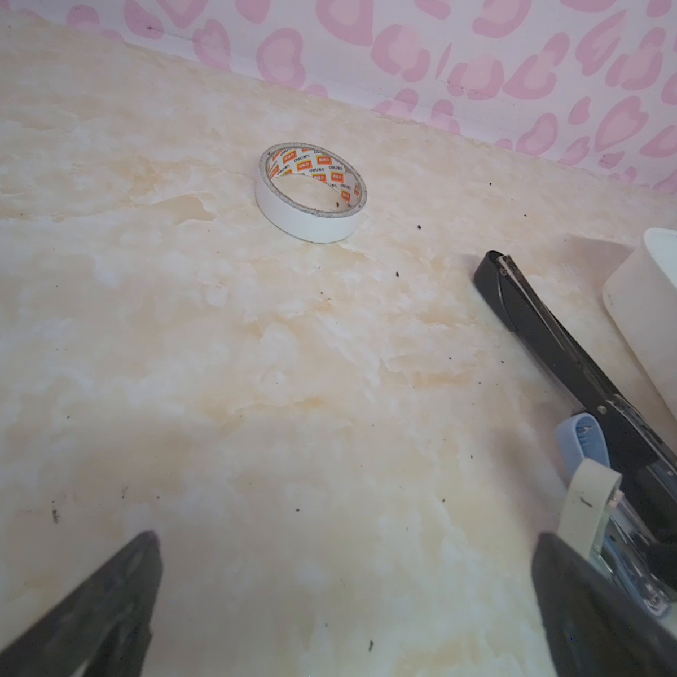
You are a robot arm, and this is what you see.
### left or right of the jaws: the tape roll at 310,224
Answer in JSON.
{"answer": "left"}

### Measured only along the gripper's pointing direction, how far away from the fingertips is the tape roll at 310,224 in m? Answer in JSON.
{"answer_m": 0.237}

